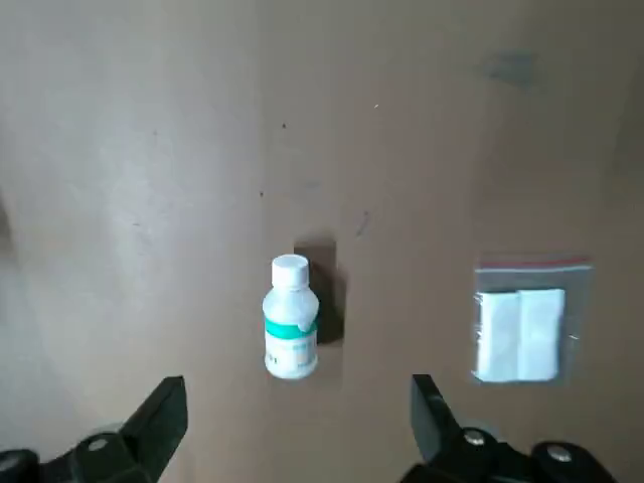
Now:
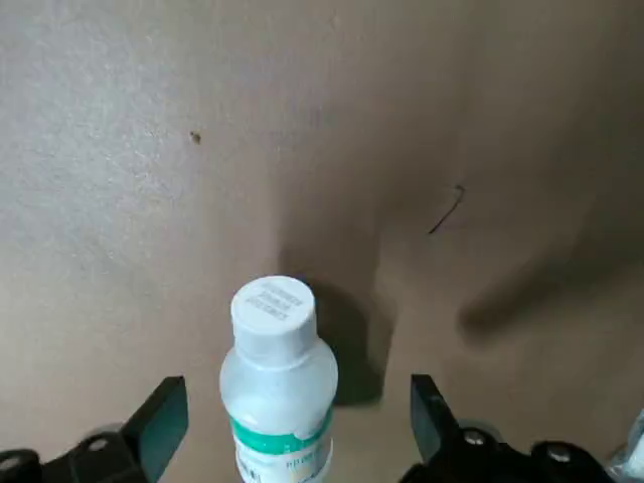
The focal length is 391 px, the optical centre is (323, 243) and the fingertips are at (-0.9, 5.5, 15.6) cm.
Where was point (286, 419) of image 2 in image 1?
[293, 315]
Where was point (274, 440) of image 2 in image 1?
[287, 328]
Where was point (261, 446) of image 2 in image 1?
[280, 333]
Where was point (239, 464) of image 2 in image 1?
[267, 357]
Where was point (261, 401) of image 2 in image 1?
[281, 306]
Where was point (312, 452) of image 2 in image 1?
[306, 344]
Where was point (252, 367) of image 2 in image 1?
[278, 289]
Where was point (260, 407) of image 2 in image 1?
[280, 309]
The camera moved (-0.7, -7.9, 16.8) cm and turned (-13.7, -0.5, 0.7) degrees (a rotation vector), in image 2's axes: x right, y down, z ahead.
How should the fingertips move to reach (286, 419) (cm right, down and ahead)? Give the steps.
Same point in image 1: (293, 315)
Lens distortion: small
Without the rotation = (293, 315) rotated by (13.7, 0.5, -0.7) degrees = (297, 221)
Parallax in y = 221 - 419 = -198 px
Pixels from centre = 221 - 243 = -22 px
Depth = (focal length * move down - pixels from centre * move ahead) / parallax = (391 * (-7.9) - (-22) * 16.8) / (-198) = (-3088.9 - (-369.6)) / (-198) = -2719.3 / (-198) = 13.7 cm
Right of the camera = (x - centre x) * depth / focal length = (286 - 323) * 13.7 / 391 = -1.3 cm
Down from the camera = (y - centre y) * depth / focal length = (419 - 243) * 13.7 / 391 = 6.2 cm
Offset = (right, down, depth) - fingertips = (-1.3, 6.2, 13.7) - (-0.9, 5.5, 15.6) = (-0.4, 0.7, -1.9) cm
If I closed now, would that point be between the fingertips? yes
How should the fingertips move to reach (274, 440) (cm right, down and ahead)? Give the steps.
Same point in image 1: (287, 328)
Lens distortion: small
Without the rotation = (287, 328) rotated by (13.7, 0.5, -0.7) degrees = (292, 234)
Parallax in y = 234 - 440 = -206 px
Pixels from centre = 234 - 243 = -9 px
Depth = (focal length * move down - pixels from centre * move ahead) / parallax = (391 * (-7.9) - (-9) * 16.8) / (-206) = (-3088.9 - (-151.2)) / (-206) = -2937.7 / (-206) = 14.3 cm
Right of the camera = (x - centre x) * depth / focal length = (274 - 323) * 14.3 / 391 = -1.8 cm
Down from the camera = (y - centre y) * depth / focal length = (440 - 243) * 14.3 / 391 = 7.2 cm
Offset = (right, down, depth) - fingertips = (-1.8, 7.2, 14.3) - (-0.9, 5.5, 15.6) = (-0.9, 1.7, -1.3) cm
If I closed now, would that point be between the fingertips? maybe
